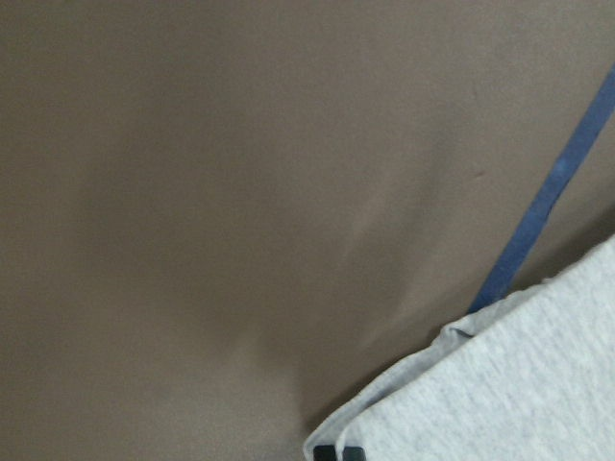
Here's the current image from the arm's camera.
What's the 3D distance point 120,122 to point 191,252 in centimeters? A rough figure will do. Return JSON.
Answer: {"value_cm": 5}
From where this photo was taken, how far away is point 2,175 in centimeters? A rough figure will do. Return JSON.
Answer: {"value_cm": 14}
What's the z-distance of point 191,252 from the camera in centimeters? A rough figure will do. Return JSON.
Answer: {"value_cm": 15}
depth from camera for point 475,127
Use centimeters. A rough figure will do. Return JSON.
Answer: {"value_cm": 16}
